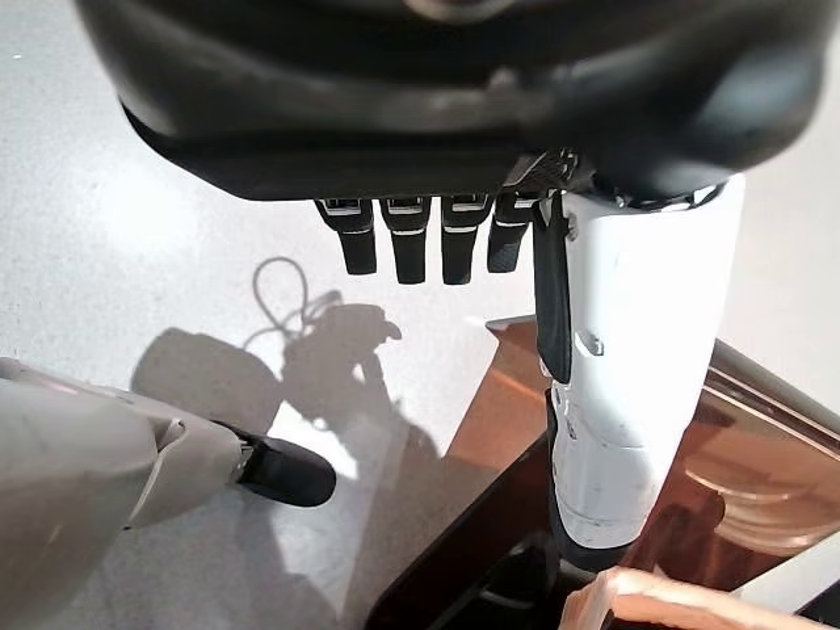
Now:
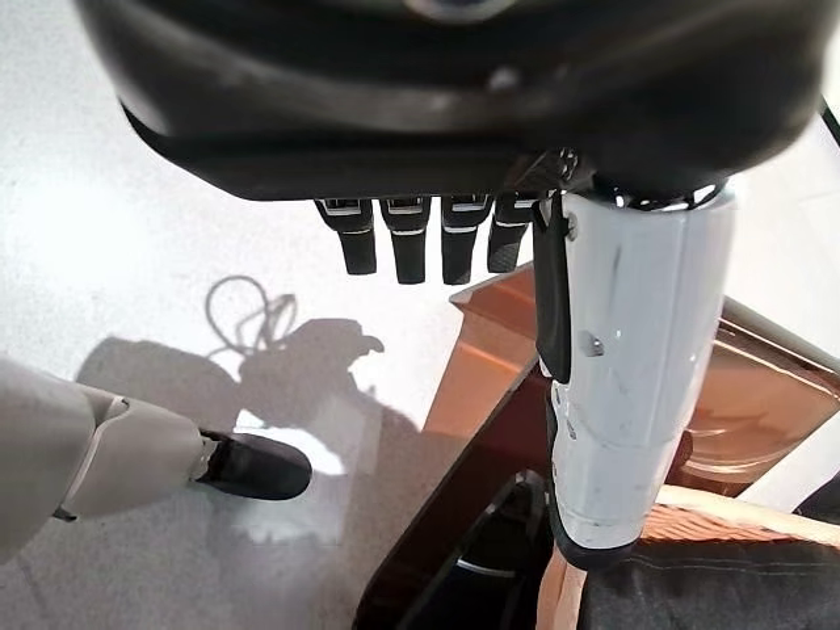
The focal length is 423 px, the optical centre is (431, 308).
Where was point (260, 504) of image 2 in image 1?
[286, 508]
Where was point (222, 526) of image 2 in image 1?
[251, 526]
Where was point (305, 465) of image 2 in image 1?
[330, 475]
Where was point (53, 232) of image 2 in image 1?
[126, 234]
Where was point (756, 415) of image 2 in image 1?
[798, 487]
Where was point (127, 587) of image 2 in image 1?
[161, 571]
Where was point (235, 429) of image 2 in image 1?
[271, 431]
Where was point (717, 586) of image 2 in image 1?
out of view
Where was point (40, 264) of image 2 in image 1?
[112, 263]
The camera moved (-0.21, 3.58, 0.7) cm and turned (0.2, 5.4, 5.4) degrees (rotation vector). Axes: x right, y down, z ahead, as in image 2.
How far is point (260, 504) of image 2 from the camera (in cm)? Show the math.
Match in image 1: (286, 508)
Lens distortion: small
Without the rotation = (286, 508) rotated by (-0.2, -5.4, -5.4) degrees = (260, 532)
Disparity in y = 532 - 504 = 28 px
Pixels from centre = 532 - 308 = 224 px
Depth = (focal length · move down - pixels from centre · move ahead) / disparity = (423 · 3.58 - 224 · 0.7) / 28 = (1514.34 - 156.8) / 28 = 1357.54 / 28 = 48.5 cm
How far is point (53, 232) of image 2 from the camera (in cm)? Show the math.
Match in image 1: (126, 234)
Lens distortion: small
Without the rotation = (126, 234) rotated by (-0.2, -5.4, -5.4) degrees = (55, 263)
Disparity in y = 263 - 232 = 31 px
Pixels from centre = 263 - 308 = -45 px
Depth = (focal length · move down - pixels from centre · move ahead) / disparity = (423 · 3.58 - (-45) · 0.7) / 31 = (1514.34 - (-31.5)) / 31 = 1545.84 / 31 = 49.9 cm
